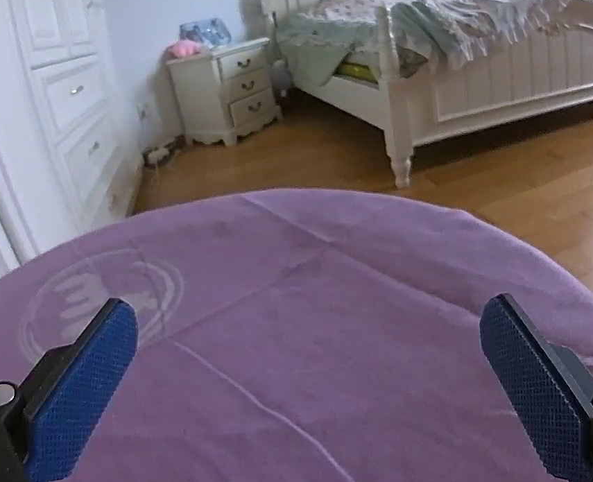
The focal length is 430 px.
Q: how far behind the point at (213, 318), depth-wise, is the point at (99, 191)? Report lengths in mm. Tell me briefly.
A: It's 1151 millimeters deeper.
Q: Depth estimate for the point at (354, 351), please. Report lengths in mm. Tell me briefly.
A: Approximately 248 millimeters.
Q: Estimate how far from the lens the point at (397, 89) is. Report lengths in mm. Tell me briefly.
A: 1528 millimeters from the camera.
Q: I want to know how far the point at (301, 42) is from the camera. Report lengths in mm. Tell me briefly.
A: Somewhere near 2622 millimeters.
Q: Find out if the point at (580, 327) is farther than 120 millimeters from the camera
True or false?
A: True.
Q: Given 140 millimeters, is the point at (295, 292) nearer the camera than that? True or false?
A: False.
